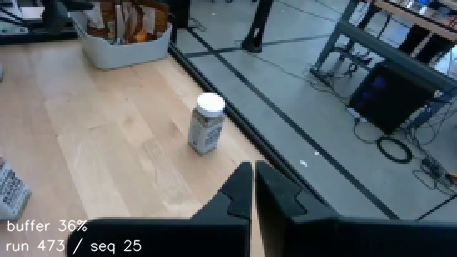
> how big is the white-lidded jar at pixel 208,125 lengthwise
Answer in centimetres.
11.4 centimeters.
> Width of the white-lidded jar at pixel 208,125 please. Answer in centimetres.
5.2 centimeters.
